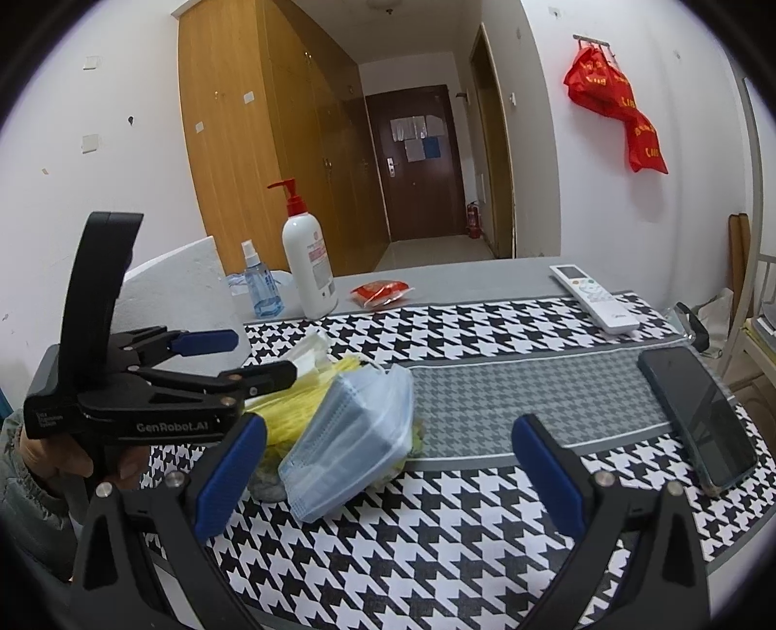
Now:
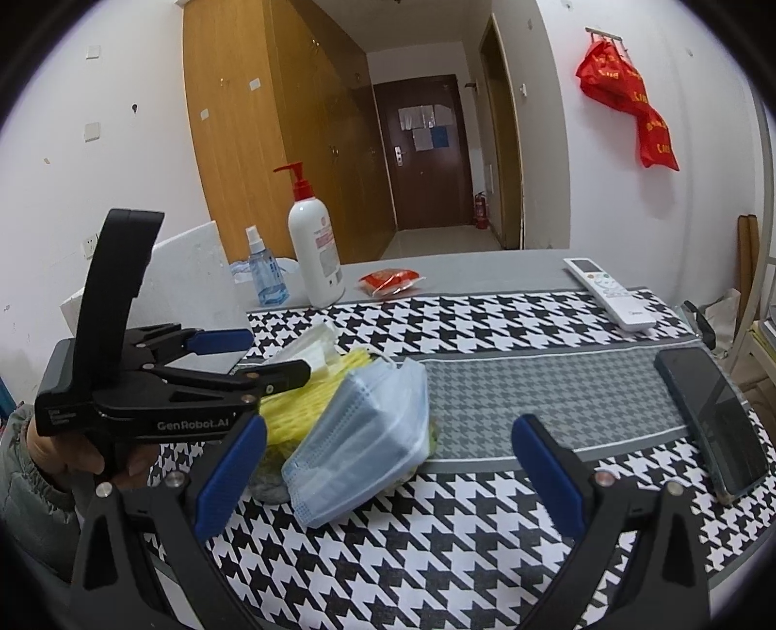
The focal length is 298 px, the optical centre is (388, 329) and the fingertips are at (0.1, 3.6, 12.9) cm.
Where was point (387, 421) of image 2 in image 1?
[372, 418]
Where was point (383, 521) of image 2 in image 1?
[373, 516]
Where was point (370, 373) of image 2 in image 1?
[358, 377]
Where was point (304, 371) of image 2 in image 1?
[290, 372]
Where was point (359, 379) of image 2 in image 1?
[347, 380]
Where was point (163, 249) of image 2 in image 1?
[164, 263]
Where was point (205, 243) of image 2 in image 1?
[204, 258]
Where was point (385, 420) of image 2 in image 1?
[371, 417]
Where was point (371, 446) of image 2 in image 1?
[358, 441]
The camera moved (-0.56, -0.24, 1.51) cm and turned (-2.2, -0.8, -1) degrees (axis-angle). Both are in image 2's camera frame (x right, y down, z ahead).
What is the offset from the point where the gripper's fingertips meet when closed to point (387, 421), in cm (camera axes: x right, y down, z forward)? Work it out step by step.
In image 1: (372, 418)
Lens distortion: small
With the camera's turn undone = (372, 418) rotated by (2.2, 0.8, 1) degrees = (375, 405)
Shift in y = 405 - 421 = -16 px
Pixels from centre = 405 - 329 = 76 px
Depth = (focal length * move down - pixels from centre * move ahead) / shift = (298 * (-0.24) - 76 * 1.51) / (-16) = (-71.52 - 114.76) / (-16) = -186.28 / (-16) = 11.6 cm
Right of the camera = (x - centre x) * depth / focal length = (387 - 388) * 11.6 / 298 = 0.0 cm
Down from the camera = (y - centre y) * depth / focal length = (421 - 329) * 11.6 / 298 = 3.6 cm
Offset = (right, down, depth) - fingertips = (0.0, 3.6, 11.6) - (0.1, 3.6, 12.9) = (-0.1, 0.0, -1.3) cm
Between the fingers? yes
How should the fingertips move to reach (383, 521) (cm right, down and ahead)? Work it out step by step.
In image 1: (373, 516)
Lens distortion: too large to triangulate
Estimated depth ~ 14.5 cm
Right of the camera ~ -0.3 cm
Down from the camera ~ 11.0 cm
Offset = (right, down, depth) - fingertips = (-0.3, 11.0, 14.5) - (0.1, 3.6, 12.9) = (-0.4, 7.4, 1.6) cm
Between the fingers? no
